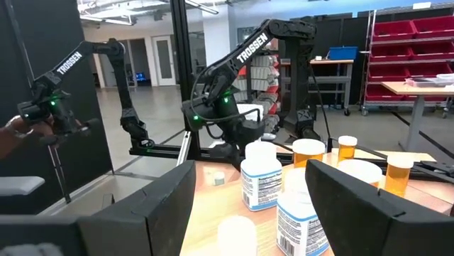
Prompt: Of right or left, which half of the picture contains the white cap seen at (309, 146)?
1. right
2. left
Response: 1. right

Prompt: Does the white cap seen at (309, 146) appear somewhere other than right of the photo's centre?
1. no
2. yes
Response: 1. no

